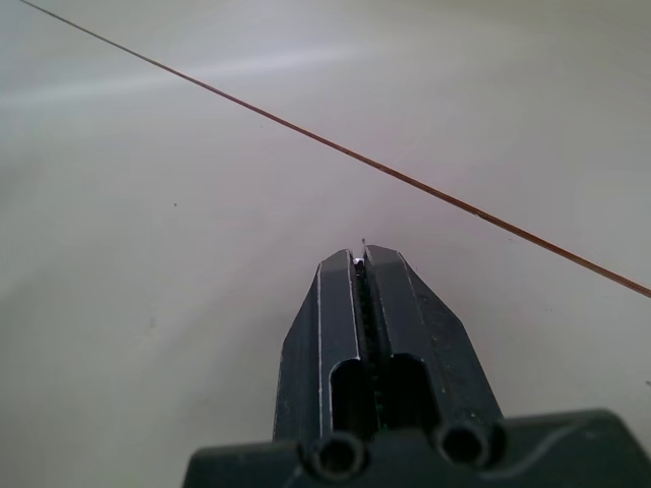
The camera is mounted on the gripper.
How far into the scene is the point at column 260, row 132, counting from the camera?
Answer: Its depth is about 170 millimetres.
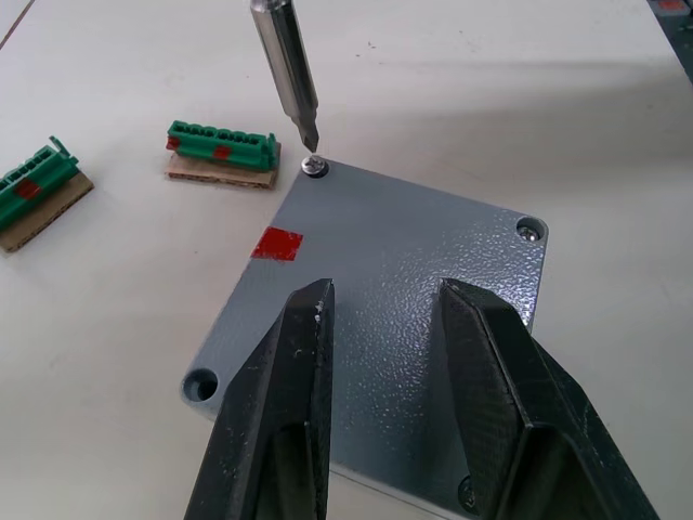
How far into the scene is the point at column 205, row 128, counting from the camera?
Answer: Its depth is about 192 millimetres.
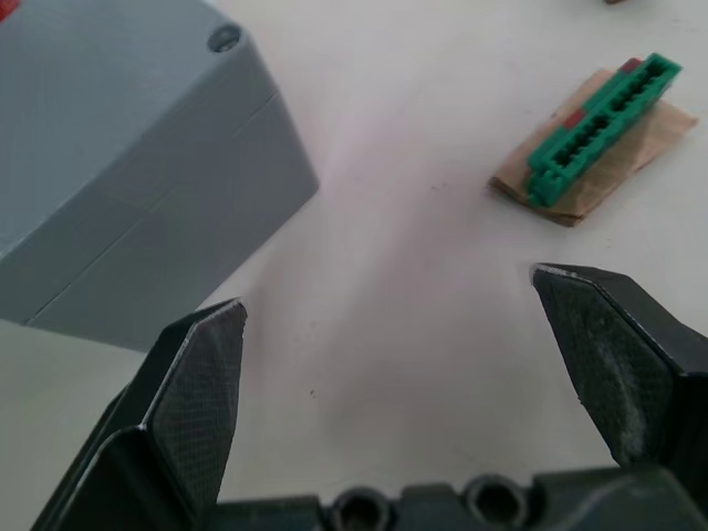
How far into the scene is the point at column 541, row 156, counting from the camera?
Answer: Its depth is about 111 millimetres.
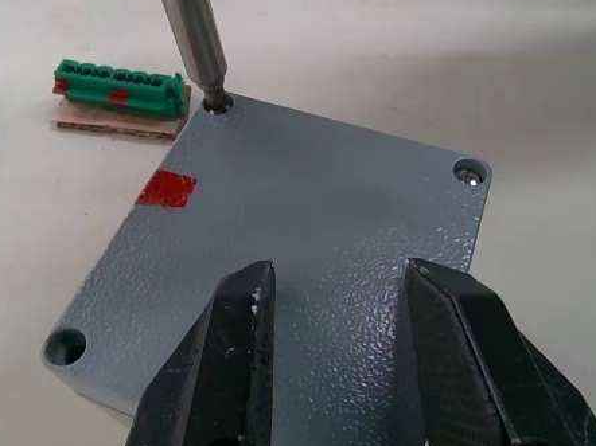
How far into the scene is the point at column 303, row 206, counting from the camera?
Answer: Its depth is about 116 millimetres.
